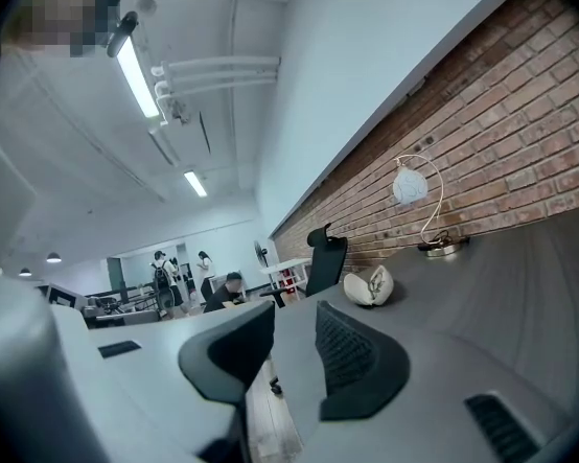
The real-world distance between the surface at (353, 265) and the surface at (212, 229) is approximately 4.40 m.
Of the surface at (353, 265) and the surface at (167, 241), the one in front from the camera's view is the surface at (353, 265).
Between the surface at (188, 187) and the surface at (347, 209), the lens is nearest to the surface at (347, 209).
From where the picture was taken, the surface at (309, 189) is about 1.50 m away.
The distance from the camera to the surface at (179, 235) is 4.34 m.
